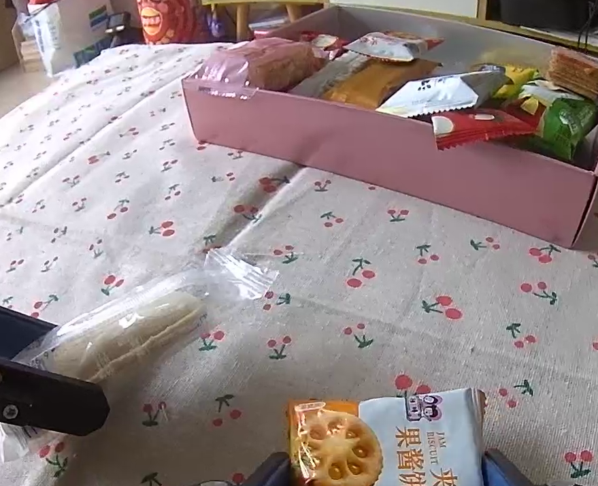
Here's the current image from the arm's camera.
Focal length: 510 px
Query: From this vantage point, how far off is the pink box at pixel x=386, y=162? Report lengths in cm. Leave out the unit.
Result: 26.5
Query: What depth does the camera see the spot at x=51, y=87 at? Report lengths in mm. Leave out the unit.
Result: 518
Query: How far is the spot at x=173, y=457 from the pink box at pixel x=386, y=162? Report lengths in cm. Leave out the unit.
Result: 17.9
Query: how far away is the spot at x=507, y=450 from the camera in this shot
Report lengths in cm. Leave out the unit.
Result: 15.2
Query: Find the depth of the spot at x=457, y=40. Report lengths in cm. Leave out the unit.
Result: 38.6
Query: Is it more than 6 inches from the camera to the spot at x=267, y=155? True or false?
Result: true
